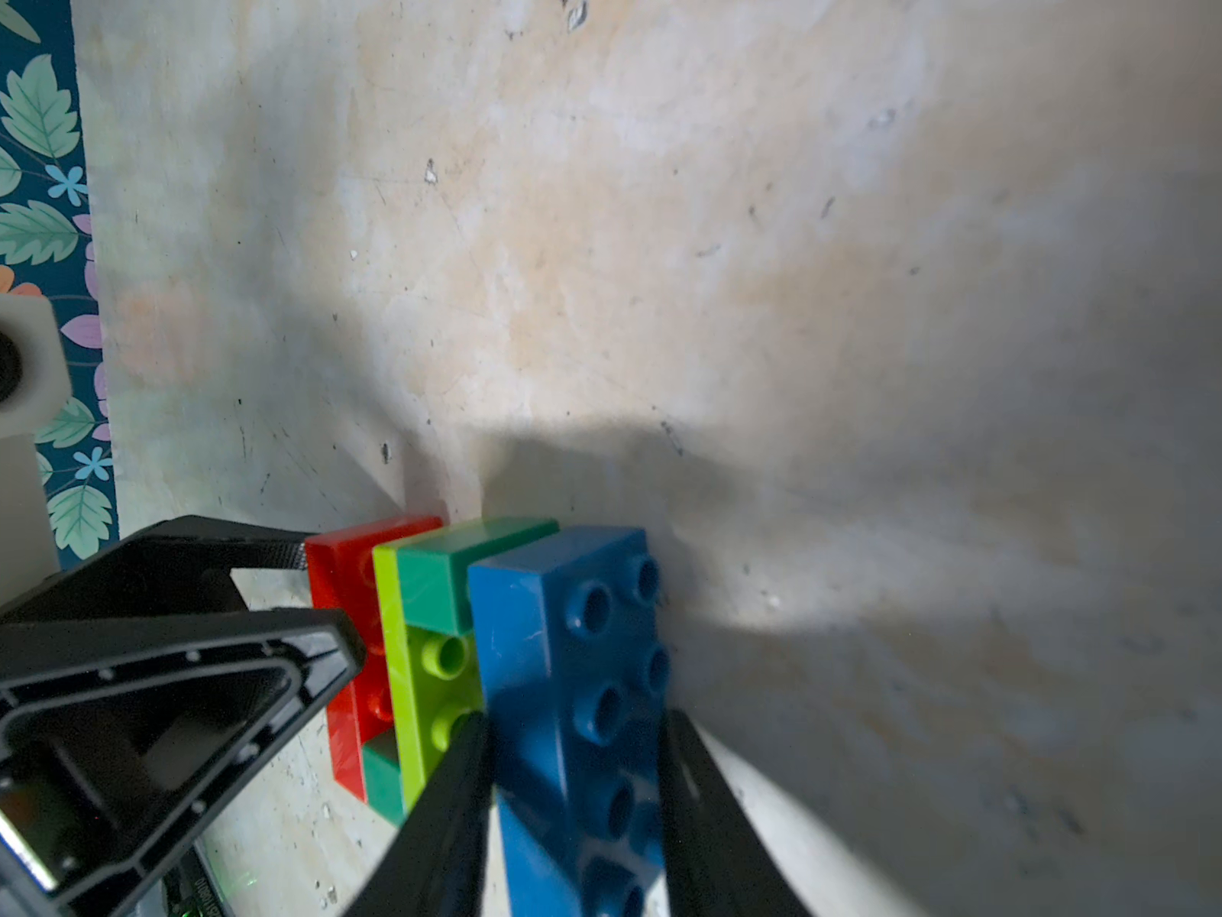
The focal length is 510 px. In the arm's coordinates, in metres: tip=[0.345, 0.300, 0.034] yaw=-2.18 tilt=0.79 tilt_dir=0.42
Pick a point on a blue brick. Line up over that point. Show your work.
Blue brick: pixel (571, 654)
Where the gripper would land: (564, 738)
Offset right in the picture ~ 0.009 m
Offset up in the picture ~ 0.021 m
Picture right, in the arm's axes = (cos(yaw), sin(yaw)) = (cos(-2.18), sin(-2.18)) = (-0.572, -0.820)
Picture up, in the arm's axes = (-sin(yaw), cos(yaw)) = (0.820, -0.572)
Move = offset right * picture right + offset up * picture up = 0.009 * (-0.572, -0.820) + 0.021 * (0.820, -0.572) = (0.012, -0.019) m
Target = tip + move = (0.345, 0.300) + (0.012, -0.019) = (0.357, 0.281) m
Distance to move = sqrt(0.012**2 + (-0.019)**2) = 0.022 m
Lined up before moving (within 0.02 m)? 0.022 >= 0.02, so no
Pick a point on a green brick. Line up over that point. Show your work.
Green brick: pixel (434, 558)
Where the gripper would land: (564, 738)
Offset right in the picture ~ -0.021 m
Offset up in the picture ~ 0.030 m
Picture right, in the arm's axes = (cos(yaw), sin(yaw)) = (cos(-2.18), sin(-2.18)) = (-0.572, -0.820)
Picture up, in the arm's axes = (-sin(yaw), cos(yaw)) = (0.820, -0.572)
Move = offset right * picture right + offset up * picture up = -0.021 * (-0.572, -0.820) + 0.030 * (0.820, -0.572) = (0.037, 0.000) m
Target = tip + move = (0.345, 0.300) + (0.037, 0.000) = (0.382, 0.300) m
Distance to move = sqrt(0.037**2 + 0.000**2) = 0.037 m
Lined up before moving (within 0.02 m)? 0.037 >= 0.02, so no
